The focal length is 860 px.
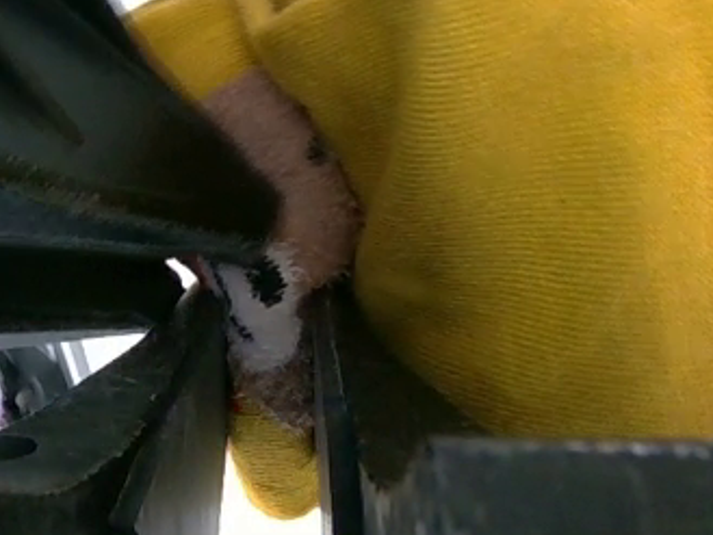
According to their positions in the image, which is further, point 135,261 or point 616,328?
point 135,261

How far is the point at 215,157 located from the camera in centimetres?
10.9

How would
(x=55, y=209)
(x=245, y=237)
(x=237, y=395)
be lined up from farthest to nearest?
(x=237, y=395) > (x=245, y=237) > (x=55, y=209)

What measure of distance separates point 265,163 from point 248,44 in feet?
0.055

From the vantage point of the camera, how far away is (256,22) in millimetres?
115

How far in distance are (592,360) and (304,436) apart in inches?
2.19

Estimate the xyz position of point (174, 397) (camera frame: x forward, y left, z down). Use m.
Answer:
(0.094, 0.020, 0.014)

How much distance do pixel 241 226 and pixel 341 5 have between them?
0.031m

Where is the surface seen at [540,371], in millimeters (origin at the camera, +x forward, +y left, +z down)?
(104, -22, 12)

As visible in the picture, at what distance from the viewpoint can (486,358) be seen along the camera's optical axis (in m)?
0.109

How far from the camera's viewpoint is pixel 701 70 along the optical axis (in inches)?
3.07

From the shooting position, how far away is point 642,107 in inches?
3.26

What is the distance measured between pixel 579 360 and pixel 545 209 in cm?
1.8

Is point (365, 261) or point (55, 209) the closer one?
point (55, 209)

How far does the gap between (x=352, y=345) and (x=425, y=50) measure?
0.037 m

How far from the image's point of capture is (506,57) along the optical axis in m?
0.090

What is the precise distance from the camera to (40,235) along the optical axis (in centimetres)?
9.1

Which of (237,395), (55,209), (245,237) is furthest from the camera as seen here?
(237,395)

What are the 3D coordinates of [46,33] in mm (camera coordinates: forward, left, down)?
(96, 36, -27)

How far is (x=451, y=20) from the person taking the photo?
0.092 m

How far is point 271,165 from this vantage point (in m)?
0.119

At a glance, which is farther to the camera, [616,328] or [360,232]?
[360,232]

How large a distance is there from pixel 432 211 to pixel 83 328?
0.167 feet
